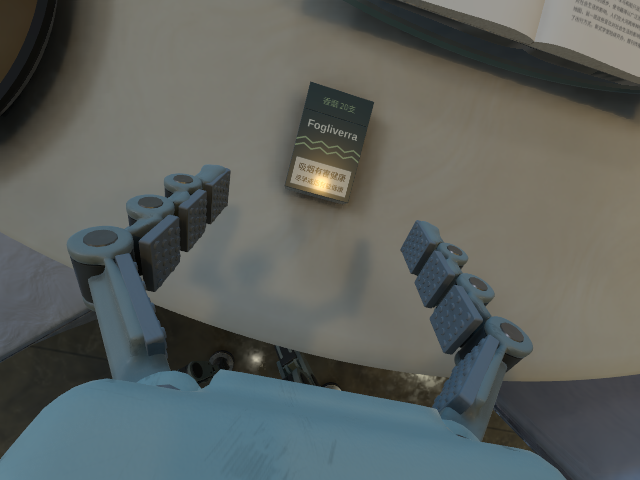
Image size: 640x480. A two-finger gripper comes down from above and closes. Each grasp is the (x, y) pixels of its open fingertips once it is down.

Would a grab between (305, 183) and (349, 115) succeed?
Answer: No

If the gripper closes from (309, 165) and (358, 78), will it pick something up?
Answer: No

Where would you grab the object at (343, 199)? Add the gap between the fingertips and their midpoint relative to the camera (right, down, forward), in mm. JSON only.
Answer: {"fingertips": [[284, 136], [367, 161]], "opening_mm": 79, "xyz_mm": [6, -82, 241]}

